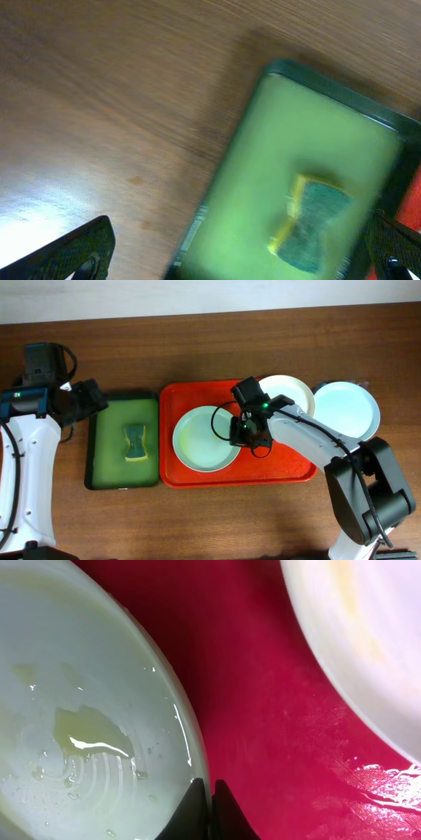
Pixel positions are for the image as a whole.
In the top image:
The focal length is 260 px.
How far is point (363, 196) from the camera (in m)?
0.292
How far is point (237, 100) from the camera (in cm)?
29.4
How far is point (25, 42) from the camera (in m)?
0.292
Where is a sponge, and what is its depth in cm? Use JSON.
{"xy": [313, 220], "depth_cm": 26.6}
